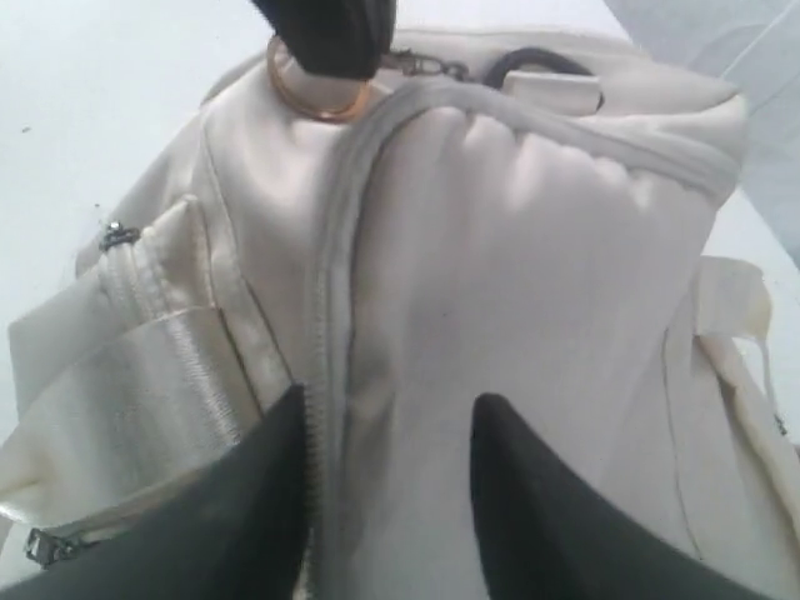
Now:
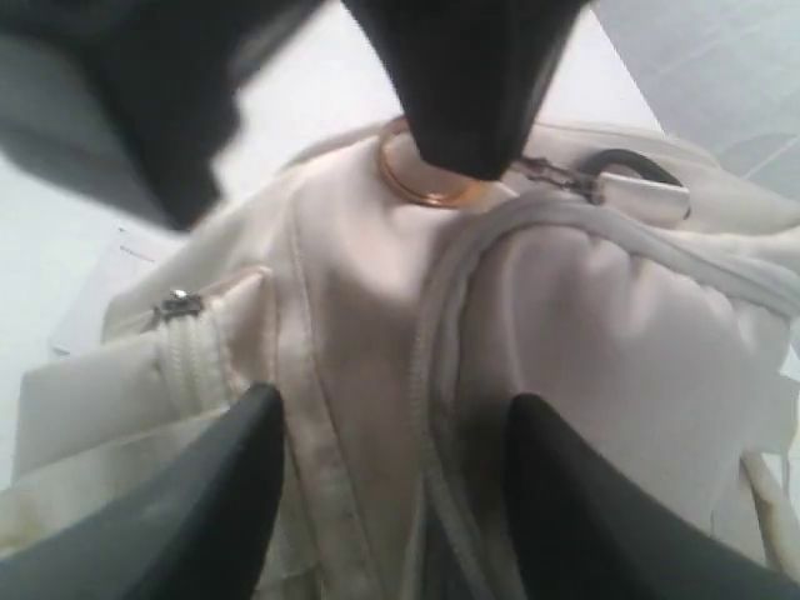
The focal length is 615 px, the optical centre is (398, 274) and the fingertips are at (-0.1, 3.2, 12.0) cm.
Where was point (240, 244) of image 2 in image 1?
[171, 178]
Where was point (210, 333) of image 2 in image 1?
[144, 255]
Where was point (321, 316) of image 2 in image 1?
[242, 230]
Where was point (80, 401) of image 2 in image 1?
[51, 333]
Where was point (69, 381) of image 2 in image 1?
[41, 319]
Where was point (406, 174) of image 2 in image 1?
[304, 92]
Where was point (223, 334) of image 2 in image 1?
[155, 255]
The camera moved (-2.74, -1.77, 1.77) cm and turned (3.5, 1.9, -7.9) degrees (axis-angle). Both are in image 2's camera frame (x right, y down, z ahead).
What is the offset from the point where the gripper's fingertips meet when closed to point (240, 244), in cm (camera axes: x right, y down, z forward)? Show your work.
Same point in image 1: (171, 178)
Lens distortion: small
With the camera's turn undone = (171, 178) rotated by (-3.5, -1.9, 7.9) degrees = (163, 183)
Shift in x = 163 - 240 = -77 px
Pixels from centre = 163 - 398 = -235 px
Depth = (focal length * move right - pixels from centre * move ahead) / shift = (615 * (-2.74) - (-235) * 1.77) / (-77) = (-1685.1 - (-415.95)) / (-77) = -1269.15 / (-77) = 16.5 cm
Right of the camera = (x - centre x) * depth / focal length = (240 - 398) * 16.5 / 615 = -4.2 cm
Down from the camera = (y - centre y) * depth / focal length = (244 - 274) * 16.5 / 615 = -0.8 cm
Offset = (right, down, depth) - fingertips = (-4.2, -0.8, 16.5) - (-0.1, 3.2, 12.0) = (-4.1, -4.0, 4.5) cm
Between the fingers? no
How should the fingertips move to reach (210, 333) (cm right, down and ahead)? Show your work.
Same point in image 1: (144, 255)
Lens distortion: small
With the camera's turn undone = (144, 255) rotated by (-3.5, -1.9, 7.9) degrees = (123, 256)
Shift in x = 123 - 210 = -87 px
Pixels from centre = 123 - 398 = -275 px
Depth = (focal length * move right - pixels from centre * move ahead) / shift = (615 * (-2.74) - (-275) * 1.77) / (-87) = (-1685.1 - (-486.75)) / (-87) = -1198.35 / (-87) = 13.8 cm
Right of the camera = (x - centre x) * depth / focal length = (210 - 398) * 13.8 / 615 = -4.2 cm
Down from the camera = (y - centre y) * depth / focal length = (333 - 274) * 13.8 / 615 = 1.3 cm
Offset = (right, down, depth) - fingertips = (-4.2, 1.3, 13.8) - (-0.1, 3.2, 12.0) = (-4.1, -1.9, 1.8) cm
Between the fingers? no
